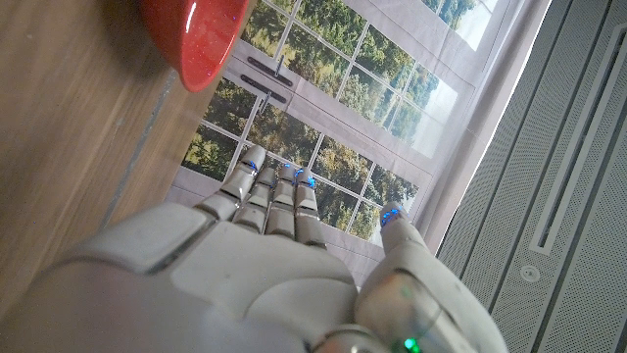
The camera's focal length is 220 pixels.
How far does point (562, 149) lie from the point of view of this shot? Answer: Around 113.6 cm
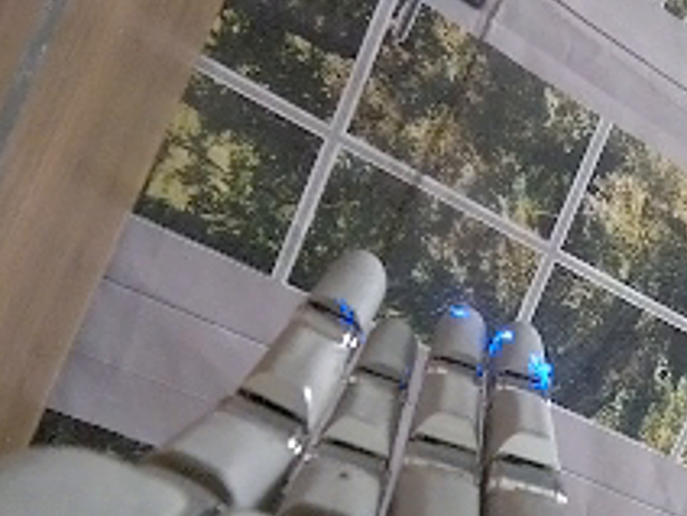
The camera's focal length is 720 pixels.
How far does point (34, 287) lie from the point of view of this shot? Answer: Around 47.5 cm
